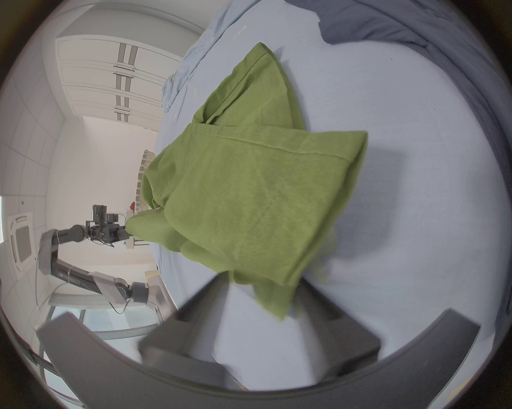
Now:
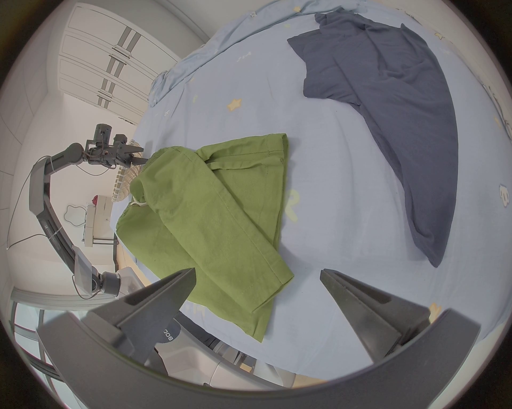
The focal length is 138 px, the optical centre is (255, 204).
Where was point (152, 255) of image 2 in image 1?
moved
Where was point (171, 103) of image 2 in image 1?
[178, 105]
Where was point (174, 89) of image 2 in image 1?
[181, 90]
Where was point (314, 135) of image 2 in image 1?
[363, 99]
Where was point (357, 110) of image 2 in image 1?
out of view
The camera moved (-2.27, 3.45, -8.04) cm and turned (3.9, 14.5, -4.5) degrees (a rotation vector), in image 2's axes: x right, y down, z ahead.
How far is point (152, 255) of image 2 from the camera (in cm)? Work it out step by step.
In image 1: it moved, so can't triangulate
Depth by eye ≈ 22.3 cm
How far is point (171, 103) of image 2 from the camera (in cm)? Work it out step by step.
In image 1: (178, 105)
Lens distortion: too large to triangulate
Depth by eye ≈ 47.8 cm
